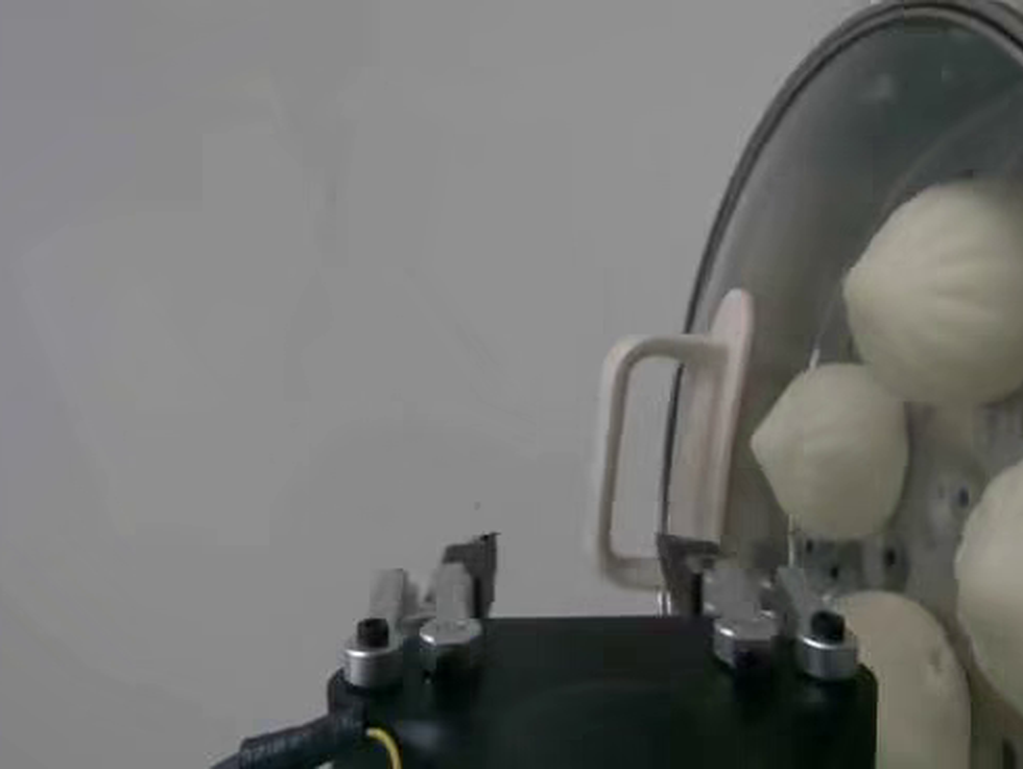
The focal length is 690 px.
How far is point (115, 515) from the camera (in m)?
0.53
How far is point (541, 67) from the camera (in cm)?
51.8
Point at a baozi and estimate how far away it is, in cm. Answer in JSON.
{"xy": [961, 270], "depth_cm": 20.8}
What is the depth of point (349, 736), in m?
0.13
